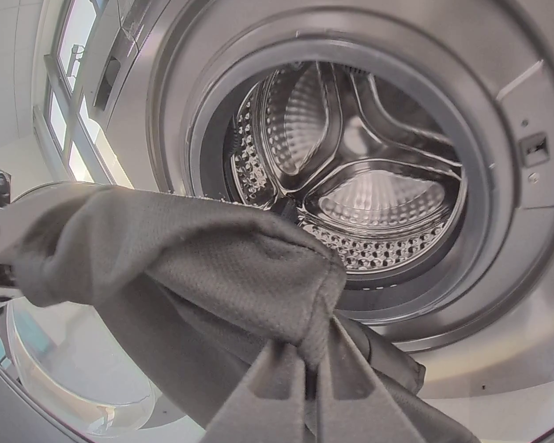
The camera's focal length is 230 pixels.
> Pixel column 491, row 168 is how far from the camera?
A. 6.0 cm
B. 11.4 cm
B.
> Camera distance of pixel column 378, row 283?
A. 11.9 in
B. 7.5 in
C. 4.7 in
A.
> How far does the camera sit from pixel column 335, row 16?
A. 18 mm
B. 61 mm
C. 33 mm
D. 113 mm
D.
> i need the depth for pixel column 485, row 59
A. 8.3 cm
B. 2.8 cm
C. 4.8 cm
A.
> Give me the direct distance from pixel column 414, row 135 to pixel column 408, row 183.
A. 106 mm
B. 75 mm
A.
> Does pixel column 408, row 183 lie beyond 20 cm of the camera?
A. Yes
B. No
A.
